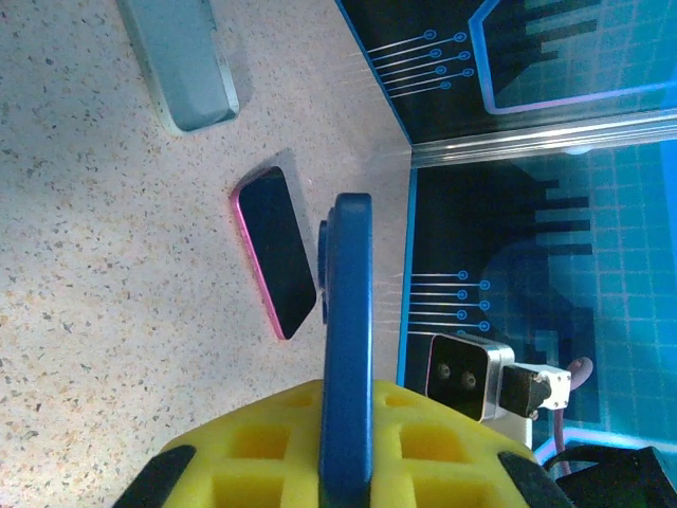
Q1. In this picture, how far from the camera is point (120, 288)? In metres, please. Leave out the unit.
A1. 0.232

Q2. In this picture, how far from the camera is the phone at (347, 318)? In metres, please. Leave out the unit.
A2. 0.069

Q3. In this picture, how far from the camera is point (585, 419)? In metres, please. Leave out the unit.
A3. 0.617

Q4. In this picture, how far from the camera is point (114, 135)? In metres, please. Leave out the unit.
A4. 0.231

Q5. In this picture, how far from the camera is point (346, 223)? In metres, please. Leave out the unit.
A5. 0.079

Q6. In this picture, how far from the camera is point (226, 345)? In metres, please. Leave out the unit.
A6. 0.311

